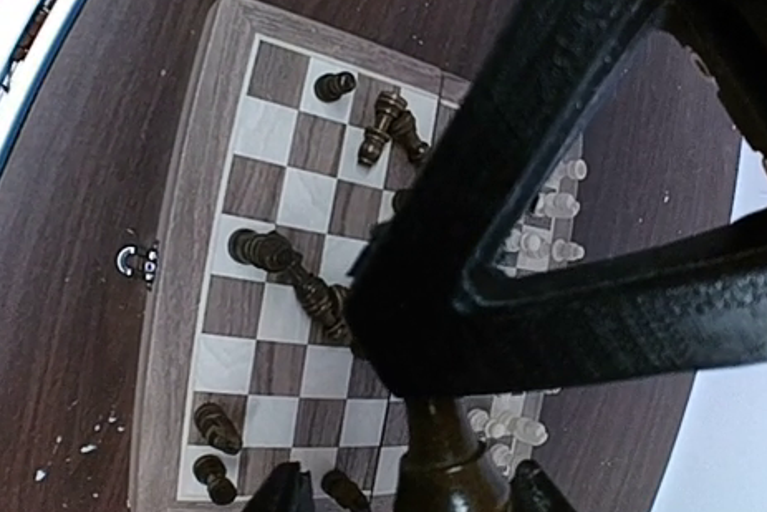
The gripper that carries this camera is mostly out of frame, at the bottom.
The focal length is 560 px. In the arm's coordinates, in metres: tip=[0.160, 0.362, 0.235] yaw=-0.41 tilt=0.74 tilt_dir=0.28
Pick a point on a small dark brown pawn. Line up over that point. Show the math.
Small dark brown pawn: at (337, 484)
Spot straight below the gripper: (172, 313)
Gap right in the image ≈ 0.080 m
Gap up in the image ≈ -0.107 m
Image right, in the arm's axes = (cos(yaw), sin(yaw)) = (cos(-0.41), sin(-0.41)) = (0.917, -0.399)
Image up, in the arm's axes = (-sin(yaw), cos(yaw)) = (0.399, 0.917)
Move = gap right × image right + gap up × image up = 0.080 × (0.917, -0.399) + (-0.107) × (0.399, 0.917) = (0.031, -0.130) m
New position = tip + move = (0.160, 0.362) + (0.031, -0.130) = (0.191, 0.232) m
Length of the move = √(0.031² + (-0.130)²) = 0.134 m
Already lined up (within 0.02 m)? 0.134 ≥ 0.02, so no
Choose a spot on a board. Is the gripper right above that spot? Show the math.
Board: at (264, 161)
Spot straight below the gripper: (172, 313)
Gap right in the image ≈ 0.049 m
Gap up in the image ≈ 0.075 m
Image right, in the arm's axes = (cos(yaw), sin(yaw)) = (cos(-0.41), sin(-0.41)) = (0.917, -0.399)
Image up, in the arm's axes = (-sin(yaw), cos(yaw)) = (0.399, 0.917)
Move = gap right × image right + gap up × image up = 0.049 × (0.917, -0.399) + 0.075 × (0.399, 0.917) = (0.075, 0.049) m
New position = tip + move = (0.160, 0.362) + (0.075, 0.049) = (0.235, 0.411) m
Length of the move = √(0.075² + 0.049²) = 0.090 m
Lined up (within 0.02 m)? 0.090 ≥ 0.02, so no
